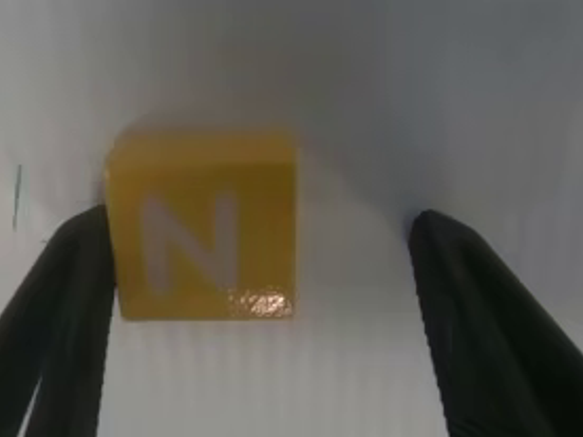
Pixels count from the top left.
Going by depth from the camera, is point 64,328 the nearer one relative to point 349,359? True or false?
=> true
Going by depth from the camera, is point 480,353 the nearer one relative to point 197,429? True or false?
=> true
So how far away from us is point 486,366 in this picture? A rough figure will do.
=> 10 cm
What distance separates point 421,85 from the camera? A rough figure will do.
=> 12 cm
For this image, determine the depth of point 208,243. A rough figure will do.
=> 12 cm
